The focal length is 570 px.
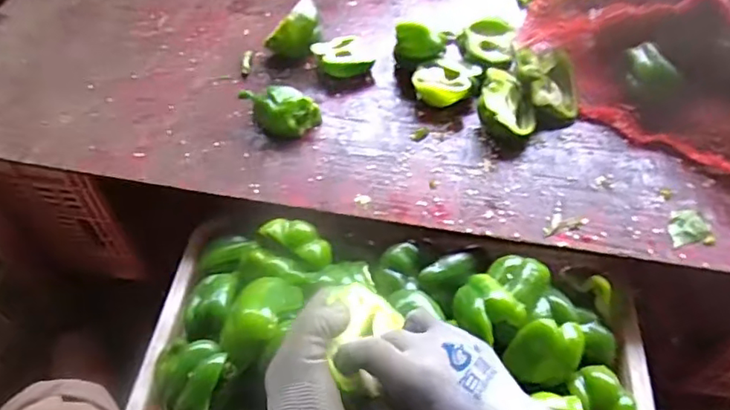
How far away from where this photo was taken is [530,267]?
573 millimetres

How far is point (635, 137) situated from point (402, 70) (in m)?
0.303

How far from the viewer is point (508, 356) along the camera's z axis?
1.797 feet

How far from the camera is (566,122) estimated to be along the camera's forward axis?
2.288 feet

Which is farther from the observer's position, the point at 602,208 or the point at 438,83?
the point at 438,83

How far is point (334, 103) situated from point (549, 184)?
29.3 centimetres

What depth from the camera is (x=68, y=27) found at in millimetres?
863

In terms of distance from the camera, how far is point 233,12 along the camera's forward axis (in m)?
0.889

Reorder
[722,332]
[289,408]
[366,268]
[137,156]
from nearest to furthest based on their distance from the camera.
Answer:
1. [289,408]
2. [366,268]
3. [137,156]
4. [722,332]

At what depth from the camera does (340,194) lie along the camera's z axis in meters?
0.647

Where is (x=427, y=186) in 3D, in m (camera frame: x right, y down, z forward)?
(0.071, -0.021, 0.648)

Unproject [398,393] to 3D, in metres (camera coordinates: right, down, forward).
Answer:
(0.020, 0.111, 0.335)

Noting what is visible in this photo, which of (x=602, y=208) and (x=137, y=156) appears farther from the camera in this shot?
(x=137, y=156)

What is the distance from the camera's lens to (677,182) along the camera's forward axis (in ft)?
2.081

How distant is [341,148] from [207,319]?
0.836 feet

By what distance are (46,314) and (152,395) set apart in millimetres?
410

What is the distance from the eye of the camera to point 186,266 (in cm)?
67.2

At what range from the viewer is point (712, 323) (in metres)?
0.823

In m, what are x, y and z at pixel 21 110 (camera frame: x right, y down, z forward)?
(-0.453, -0.125, 0.754)

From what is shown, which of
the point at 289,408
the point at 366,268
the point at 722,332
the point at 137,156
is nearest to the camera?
the point at 289,408

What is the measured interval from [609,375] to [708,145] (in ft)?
1.040

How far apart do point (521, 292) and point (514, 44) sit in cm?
35.1

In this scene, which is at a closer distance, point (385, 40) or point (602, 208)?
point (602, 208)
